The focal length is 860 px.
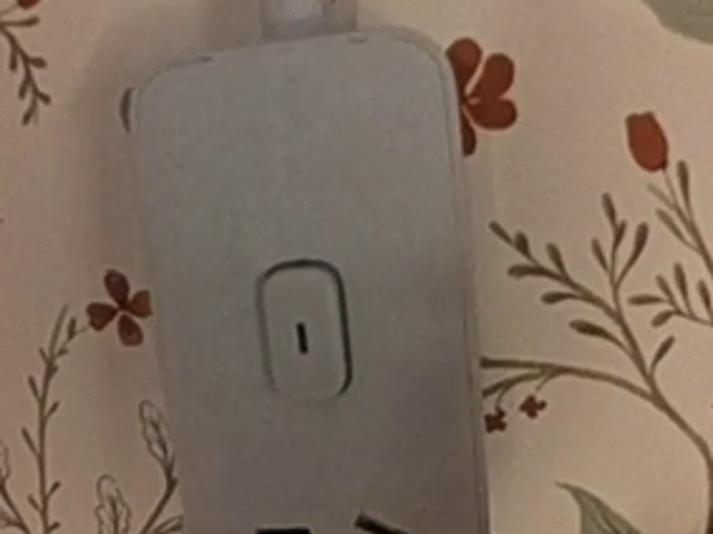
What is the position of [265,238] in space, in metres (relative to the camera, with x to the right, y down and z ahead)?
(-0.012, -0.004, 0.110)

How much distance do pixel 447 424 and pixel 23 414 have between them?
84 mm

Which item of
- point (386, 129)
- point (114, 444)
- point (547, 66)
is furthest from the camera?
point (114, 444)

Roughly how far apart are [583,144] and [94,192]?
0.266 feet

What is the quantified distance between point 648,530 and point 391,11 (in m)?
0.097

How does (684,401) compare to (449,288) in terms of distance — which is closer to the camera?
(449,288)

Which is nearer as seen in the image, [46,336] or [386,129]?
[386,129]

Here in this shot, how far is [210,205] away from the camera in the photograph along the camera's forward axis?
0.111m

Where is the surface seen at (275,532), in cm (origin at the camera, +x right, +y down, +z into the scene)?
(-1.1, 3.7, 11.7)

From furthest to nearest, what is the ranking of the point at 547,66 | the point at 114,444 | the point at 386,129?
the point at 114,444
the point at 547,66
the point at 386,129

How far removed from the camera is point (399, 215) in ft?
0.352

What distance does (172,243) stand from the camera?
0.112 meters

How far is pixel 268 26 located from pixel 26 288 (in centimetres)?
6.3

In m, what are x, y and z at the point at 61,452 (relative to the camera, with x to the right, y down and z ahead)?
(-0.055, 0.034, 0.151)

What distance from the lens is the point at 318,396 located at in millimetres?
113

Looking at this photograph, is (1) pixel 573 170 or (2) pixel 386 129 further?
(1) pixel 573 170

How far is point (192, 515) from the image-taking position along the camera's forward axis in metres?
0.119

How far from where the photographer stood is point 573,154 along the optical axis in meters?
0.131

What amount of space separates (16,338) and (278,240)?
2.64 inches

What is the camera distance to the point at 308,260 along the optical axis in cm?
11.0

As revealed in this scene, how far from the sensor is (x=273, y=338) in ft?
0.368

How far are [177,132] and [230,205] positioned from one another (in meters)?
0.012

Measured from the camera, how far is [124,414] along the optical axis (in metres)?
0.148
